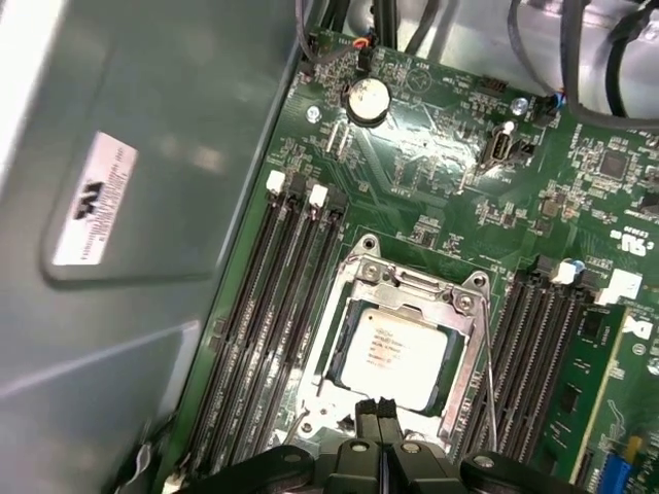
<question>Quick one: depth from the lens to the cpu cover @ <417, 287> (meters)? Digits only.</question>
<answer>0.191</answer>
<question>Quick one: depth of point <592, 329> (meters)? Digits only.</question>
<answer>0.176</answer>
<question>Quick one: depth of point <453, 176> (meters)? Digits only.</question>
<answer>0.198</answer>
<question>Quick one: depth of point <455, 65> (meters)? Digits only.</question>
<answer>0.214</answer>
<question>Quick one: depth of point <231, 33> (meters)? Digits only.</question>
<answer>0.131</answer>
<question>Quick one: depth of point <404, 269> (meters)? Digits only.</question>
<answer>0.193</answer>
